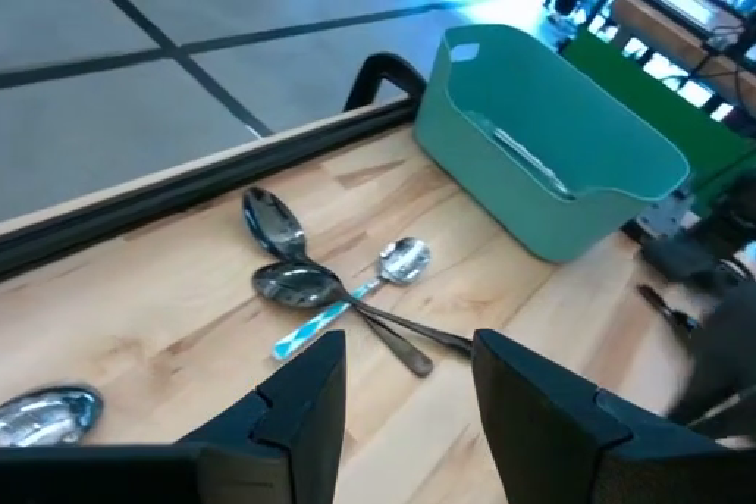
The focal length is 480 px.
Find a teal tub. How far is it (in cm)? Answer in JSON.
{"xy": [546, 149], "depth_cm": 60.7}
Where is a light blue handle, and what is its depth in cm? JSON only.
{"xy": [367, 287], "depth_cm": 39.4}
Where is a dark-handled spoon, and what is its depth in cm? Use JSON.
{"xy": [301, 285], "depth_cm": 36.3}
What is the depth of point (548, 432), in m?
0.071
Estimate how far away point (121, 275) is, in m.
0.328
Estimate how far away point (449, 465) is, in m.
0.327
